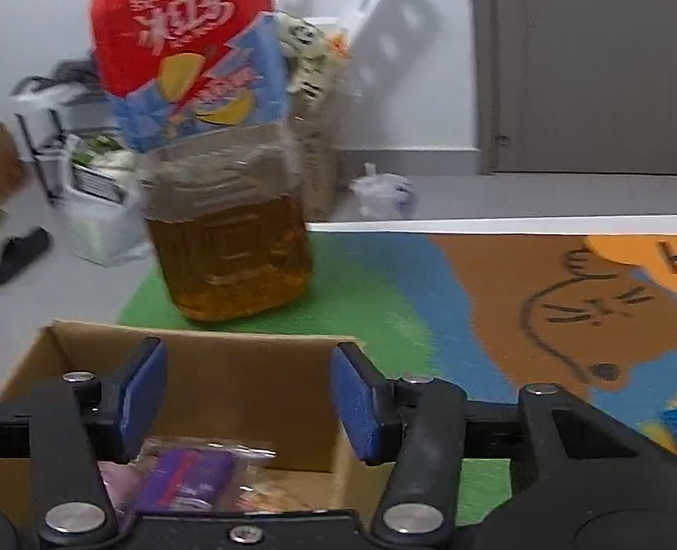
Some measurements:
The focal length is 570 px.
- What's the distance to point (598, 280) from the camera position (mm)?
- 383 mm.
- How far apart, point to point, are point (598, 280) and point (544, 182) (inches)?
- 62.4 in.
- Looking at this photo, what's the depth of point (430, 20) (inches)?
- 63.4 in.
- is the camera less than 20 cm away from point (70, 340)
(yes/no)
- No.
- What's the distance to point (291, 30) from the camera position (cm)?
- 137.2 cm.
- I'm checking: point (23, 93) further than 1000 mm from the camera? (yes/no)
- Yes.
